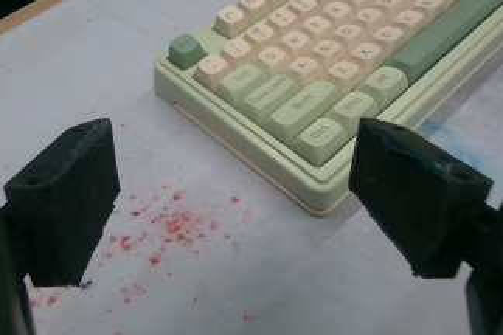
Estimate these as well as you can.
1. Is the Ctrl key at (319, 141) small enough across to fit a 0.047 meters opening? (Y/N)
Y.
